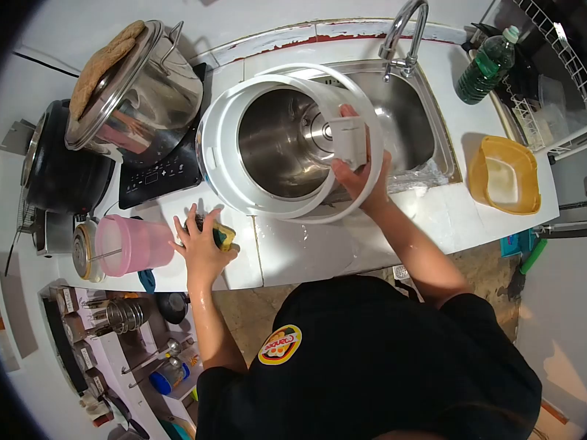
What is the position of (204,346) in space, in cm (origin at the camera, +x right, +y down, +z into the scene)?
(-16.1, 22.0, 33.0)

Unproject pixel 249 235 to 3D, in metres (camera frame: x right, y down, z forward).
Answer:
(-0.090, 0.031, 0.454)

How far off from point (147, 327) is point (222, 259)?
1.03 meters

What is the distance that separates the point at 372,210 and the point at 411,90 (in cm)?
40.1

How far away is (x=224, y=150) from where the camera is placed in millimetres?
357

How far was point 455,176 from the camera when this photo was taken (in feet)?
1.26

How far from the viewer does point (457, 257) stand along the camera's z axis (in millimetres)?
1127

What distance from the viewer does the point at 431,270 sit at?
0.28 metres

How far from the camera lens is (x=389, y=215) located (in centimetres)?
29.1

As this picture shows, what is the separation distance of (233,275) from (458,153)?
0.56 metres

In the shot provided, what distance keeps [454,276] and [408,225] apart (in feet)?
0.36

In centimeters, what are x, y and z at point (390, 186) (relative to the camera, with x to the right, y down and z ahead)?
(19.0, -6.6, 41.1)

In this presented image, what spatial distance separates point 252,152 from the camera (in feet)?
1.33

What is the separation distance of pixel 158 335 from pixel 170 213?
46.84 inches

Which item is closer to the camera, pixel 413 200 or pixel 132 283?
pixel 413 200

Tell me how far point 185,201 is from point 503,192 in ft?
2.46

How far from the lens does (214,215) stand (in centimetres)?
42.6

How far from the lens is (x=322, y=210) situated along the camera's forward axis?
44.0cm

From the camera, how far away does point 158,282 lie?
488mm
